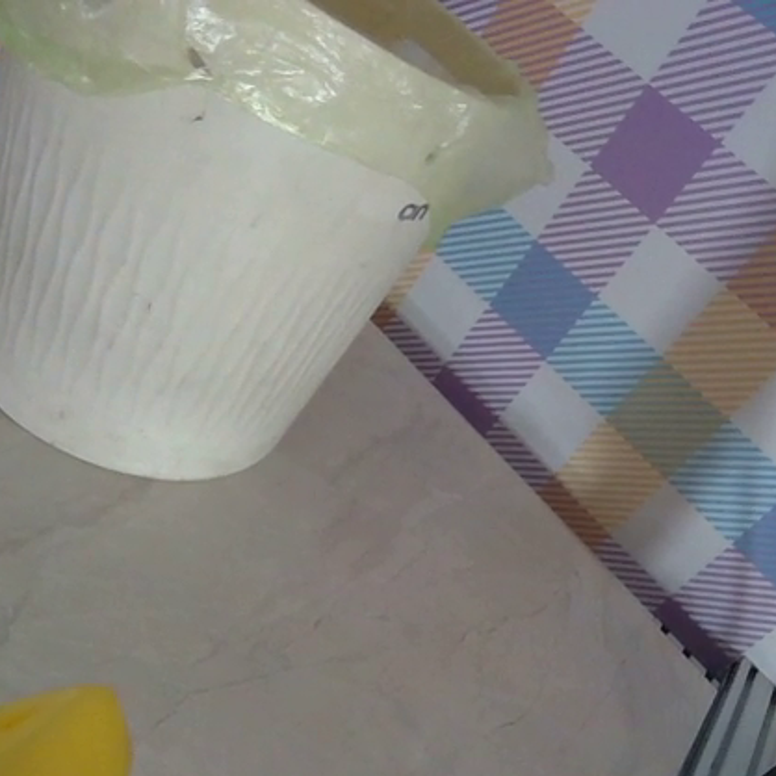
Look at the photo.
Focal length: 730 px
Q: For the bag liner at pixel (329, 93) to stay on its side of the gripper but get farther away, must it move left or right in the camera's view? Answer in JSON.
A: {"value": "left"}
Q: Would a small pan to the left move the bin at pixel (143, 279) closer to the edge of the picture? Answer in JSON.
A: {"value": "no"}
